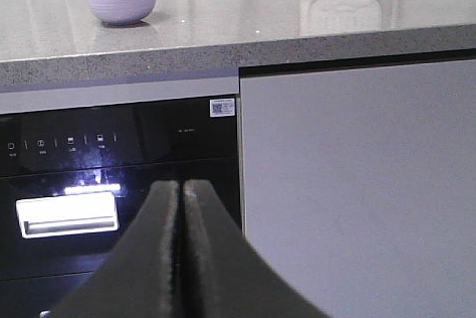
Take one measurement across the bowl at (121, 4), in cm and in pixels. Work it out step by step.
Real size ≈ 11.4 cm
Edges: (87, 4), (154, 4)
Size in pixels = 154 − 87 = 67 px
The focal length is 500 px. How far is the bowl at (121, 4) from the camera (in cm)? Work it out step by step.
Depth = focal length × real size ÷ size in pixels = 500 × 11.4 ÷ 67 = 85.1 cm
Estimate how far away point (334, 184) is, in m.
0.843
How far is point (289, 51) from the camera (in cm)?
74.0
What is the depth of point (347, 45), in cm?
74.0
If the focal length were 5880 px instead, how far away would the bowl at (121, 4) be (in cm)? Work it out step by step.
Depth = focal length × real size ÷ size in pixels = 5880 × 11.4 ÷ 67 = 1000.5 cm
